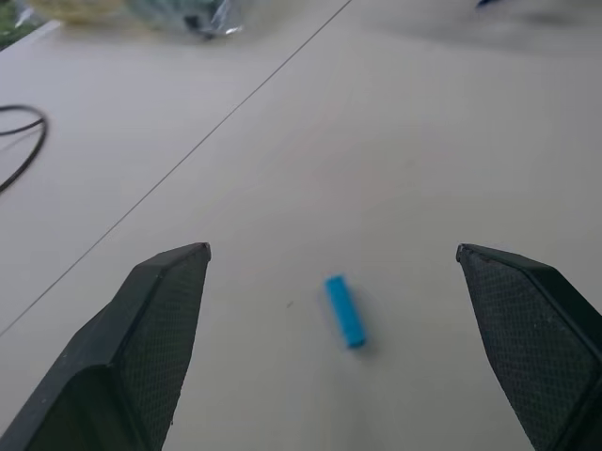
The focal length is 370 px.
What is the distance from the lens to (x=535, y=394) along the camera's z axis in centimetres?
6.9

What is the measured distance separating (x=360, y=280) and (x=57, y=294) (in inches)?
6.91

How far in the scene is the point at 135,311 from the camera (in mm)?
63

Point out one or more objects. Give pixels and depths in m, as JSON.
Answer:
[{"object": "cap", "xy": [343, 311], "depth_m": 0.162}]

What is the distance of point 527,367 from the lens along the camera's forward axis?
7.1 centimetres

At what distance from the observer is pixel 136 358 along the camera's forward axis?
61 millimetres

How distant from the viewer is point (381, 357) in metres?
0.150

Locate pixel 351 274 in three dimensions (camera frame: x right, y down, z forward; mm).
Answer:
(25, 23, 181)

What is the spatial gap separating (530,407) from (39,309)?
241mm

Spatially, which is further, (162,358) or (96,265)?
(96,265)

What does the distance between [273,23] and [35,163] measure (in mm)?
244

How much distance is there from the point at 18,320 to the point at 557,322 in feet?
0.838

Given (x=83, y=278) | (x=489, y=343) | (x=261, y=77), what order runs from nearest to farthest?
(x=489, y=343)
(x=83, y=278)
(x=261, y=77)

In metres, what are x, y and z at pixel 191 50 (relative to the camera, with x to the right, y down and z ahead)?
(-0.105, -0.171, 0.354)

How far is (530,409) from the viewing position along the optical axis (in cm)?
7.0

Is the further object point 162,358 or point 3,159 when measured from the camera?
point 3,159

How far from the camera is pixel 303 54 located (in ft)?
1.008

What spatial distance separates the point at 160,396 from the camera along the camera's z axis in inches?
2.69
